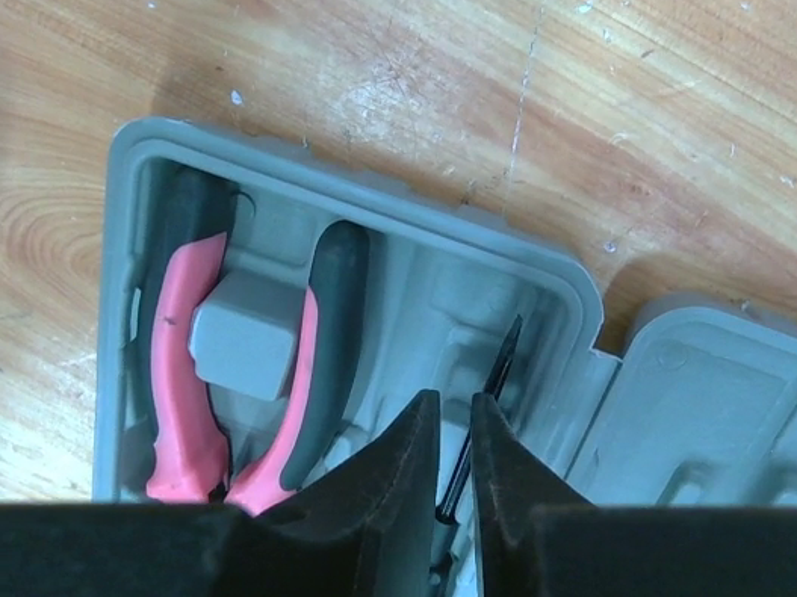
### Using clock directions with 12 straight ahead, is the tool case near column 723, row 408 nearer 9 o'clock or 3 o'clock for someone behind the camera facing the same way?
3 o'clock

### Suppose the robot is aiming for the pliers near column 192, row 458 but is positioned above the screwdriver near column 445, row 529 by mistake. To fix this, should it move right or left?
left

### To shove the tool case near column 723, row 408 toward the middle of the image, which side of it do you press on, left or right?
right

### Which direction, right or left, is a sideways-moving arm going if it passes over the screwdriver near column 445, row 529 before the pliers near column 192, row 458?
left

